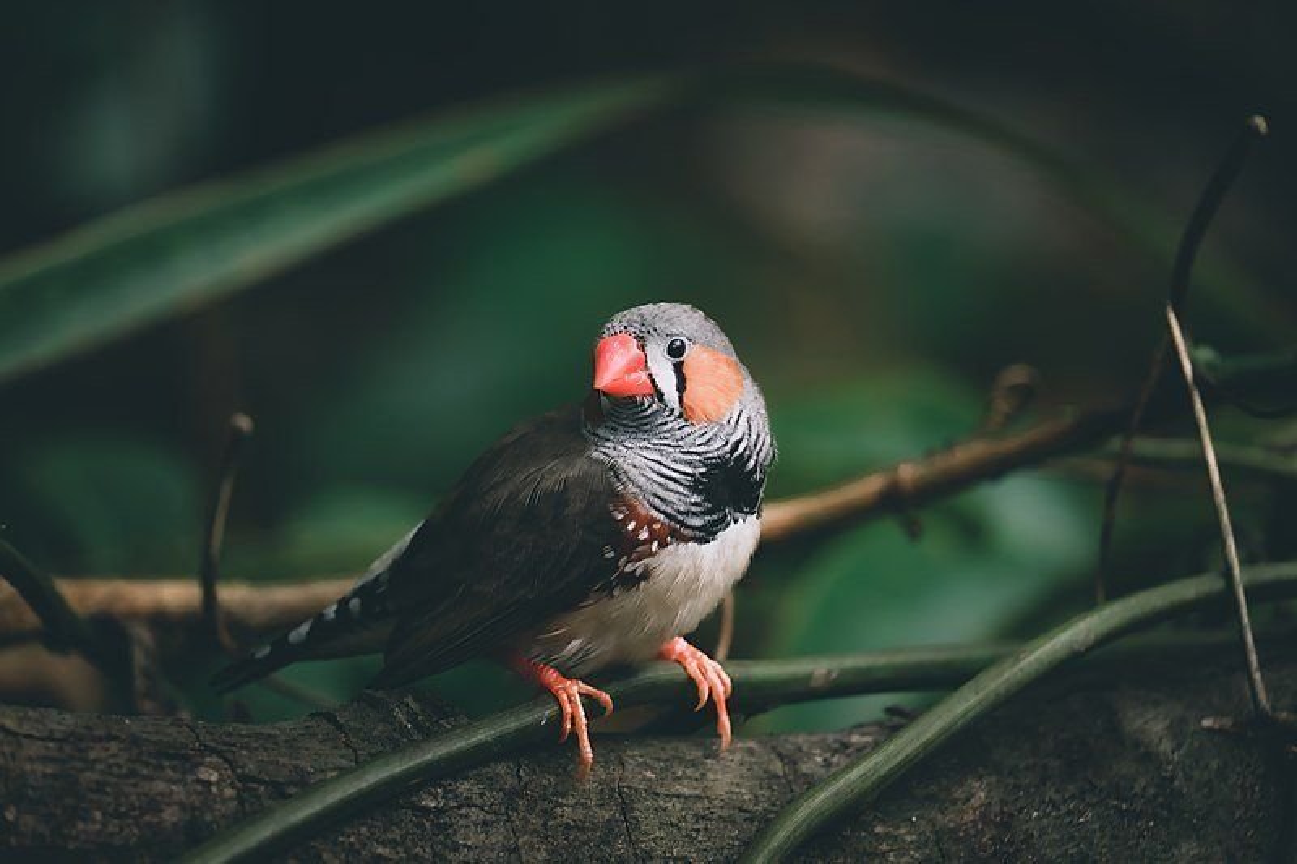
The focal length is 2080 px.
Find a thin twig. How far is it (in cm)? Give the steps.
Location: (1163, 344)
Edges: (1095, 597), (1255, 115)
Size in the image = √((1255 - 1095)² + (597 - 115)²) = 508 px
Actual size ≈ 8.4 cm
Depth = focal length × actual size / size in the image = 2080 × 8.4 / 508 = 34.4 cm
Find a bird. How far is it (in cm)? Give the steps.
Location: (577, 532)
Edges: (218, 688), (762, 401)
Size in the image = √((762 - 218)² + (688 - 401)²) = 615 px
Actual size ≈ 9.7 cm
Depth = focal length × actual size / size in the image = 2080 × 9.7 / 615 = 32.8 cm
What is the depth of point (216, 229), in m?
0.431
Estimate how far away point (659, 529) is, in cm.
32.7
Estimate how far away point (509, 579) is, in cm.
32.1
